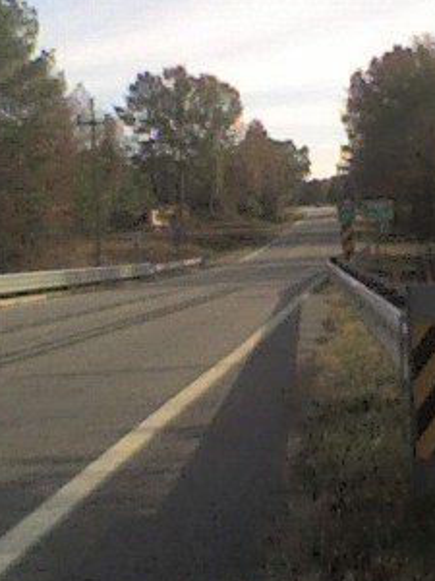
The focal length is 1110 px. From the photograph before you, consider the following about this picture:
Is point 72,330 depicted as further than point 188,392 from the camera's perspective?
Yes

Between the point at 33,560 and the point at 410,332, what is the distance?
2546 millimetres

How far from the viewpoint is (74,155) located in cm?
7074

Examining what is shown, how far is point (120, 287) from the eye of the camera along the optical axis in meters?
45.2

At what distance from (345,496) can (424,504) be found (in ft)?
1.95

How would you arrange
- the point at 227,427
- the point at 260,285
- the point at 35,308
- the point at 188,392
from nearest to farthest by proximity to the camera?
the point at 227,427, the point at 188,392, the point at 35,308, the point at 260,285

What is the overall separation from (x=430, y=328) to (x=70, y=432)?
13.9 feet

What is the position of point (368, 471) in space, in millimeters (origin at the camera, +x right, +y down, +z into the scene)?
(997, 1189, 7404)

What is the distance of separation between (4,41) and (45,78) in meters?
3.19

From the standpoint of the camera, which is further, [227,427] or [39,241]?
[39,241]

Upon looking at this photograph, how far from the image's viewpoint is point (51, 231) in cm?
6338

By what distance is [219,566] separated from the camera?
593 centimetres

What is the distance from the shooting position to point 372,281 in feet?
61.2

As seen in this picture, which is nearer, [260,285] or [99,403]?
[99,403]

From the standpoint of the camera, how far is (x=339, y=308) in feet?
78.7

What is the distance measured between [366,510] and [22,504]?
2.28m

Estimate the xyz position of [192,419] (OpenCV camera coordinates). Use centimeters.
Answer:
(-23, 120, 1067)

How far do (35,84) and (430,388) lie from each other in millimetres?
59286

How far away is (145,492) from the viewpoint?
7.68 meters

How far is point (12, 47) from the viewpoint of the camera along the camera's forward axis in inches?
2467

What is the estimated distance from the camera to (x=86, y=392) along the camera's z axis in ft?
41.2

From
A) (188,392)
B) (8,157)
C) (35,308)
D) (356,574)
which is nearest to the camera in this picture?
(356,574)

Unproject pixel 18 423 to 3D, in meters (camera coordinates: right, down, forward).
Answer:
(-1.82, 1.21, 10.56)
